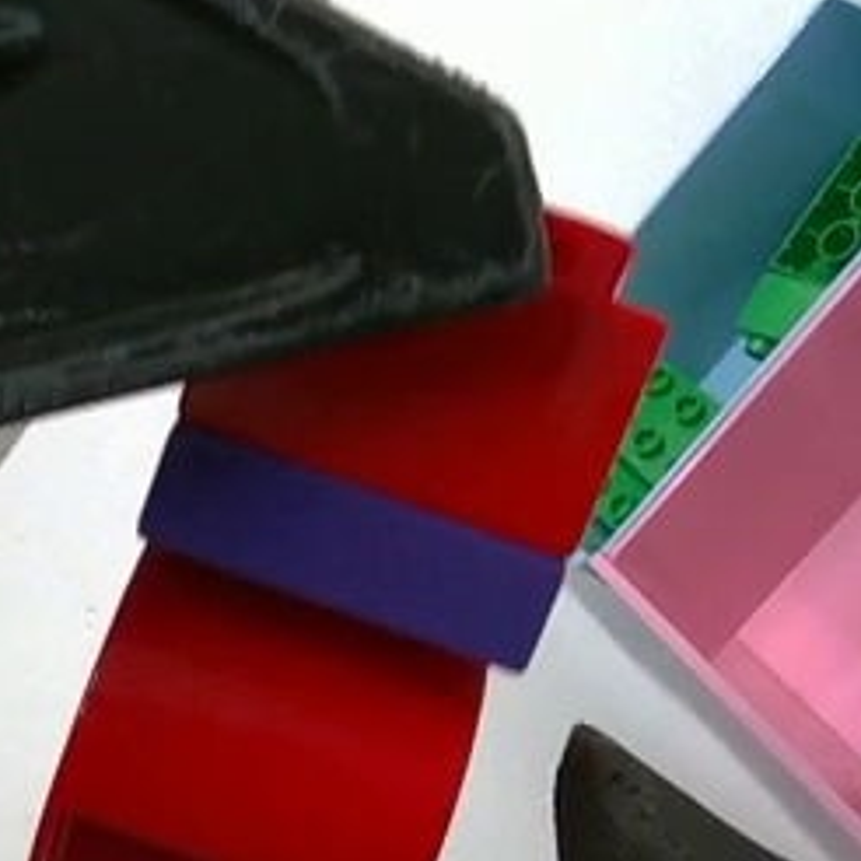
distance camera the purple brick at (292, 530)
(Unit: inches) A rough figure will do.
About 4 inches
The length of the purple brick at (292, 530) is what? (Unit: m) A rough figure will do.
About 0.03 meters
